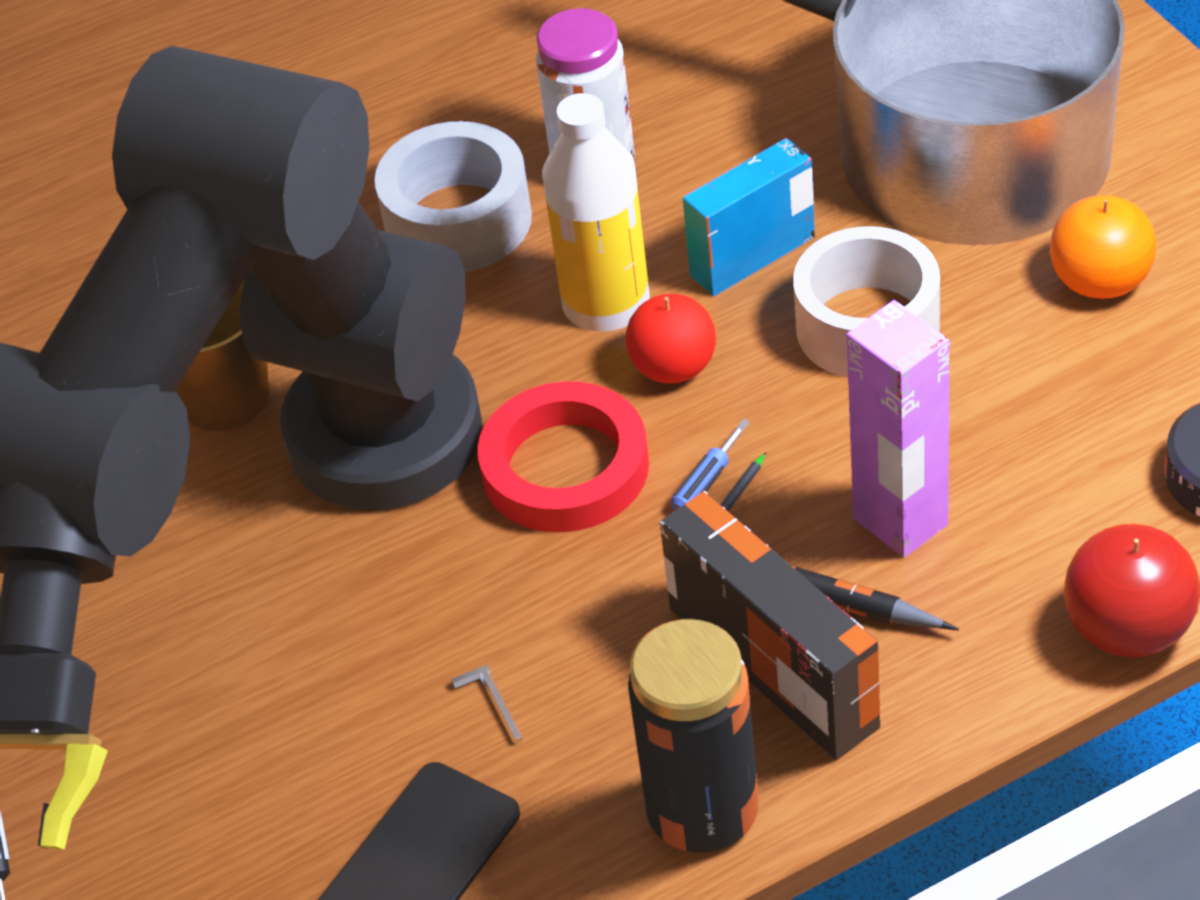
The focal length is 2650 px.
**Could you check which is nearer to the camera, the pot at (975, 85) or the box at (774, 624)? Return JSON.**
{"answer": "box"}

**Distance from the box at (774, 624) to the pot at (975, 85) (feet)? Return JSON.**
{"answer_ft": 1.9}

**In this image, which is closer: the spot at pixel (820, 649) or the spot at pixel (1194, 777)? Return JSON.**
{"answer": "spot at pixel (1194, 777)"}

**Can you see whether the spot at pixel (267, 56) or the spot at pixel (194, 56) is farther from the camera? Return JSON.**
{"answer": "spot at pixel (267, 56)"}

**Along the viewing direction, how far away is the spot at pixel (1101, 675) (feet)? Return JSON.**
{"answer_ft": 5.3}

